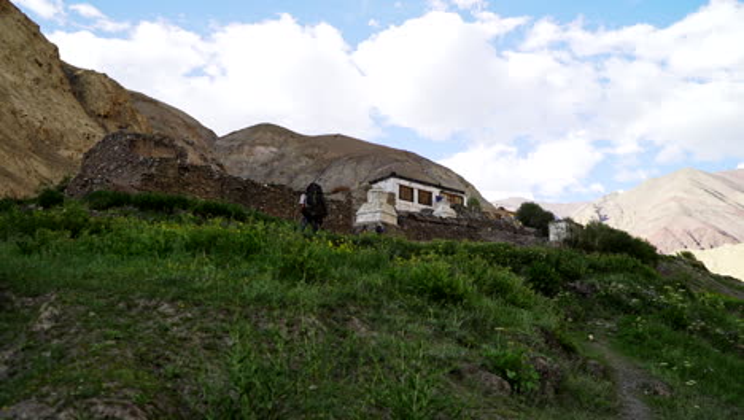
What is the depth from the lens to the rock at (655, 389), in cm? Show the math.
Opposite edges: (640, 388), (670, 391)
True size parallel to the image plane ≈ 32.7 cm
Size in the image = √((670 − 640)² + (391 − 388)²) = 30 px
Focal length ≈ 570 px
Depth = focal length × true size ÷ size in the image = 570 × 32.7 ÷ 30 = 621.3 cm
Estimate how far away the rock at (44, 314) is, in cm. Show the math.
Opposite edges: (54, 296), (42, 331)
True size parallel to the image plane ≈ 27.1 cm
Size in the image = √((54 − 42)² + (331 − 296)²) = 37 px
Depth = focal length × true size ÷ size in the image = 570 × 27.1 ÷ 37 = 417.5 cm
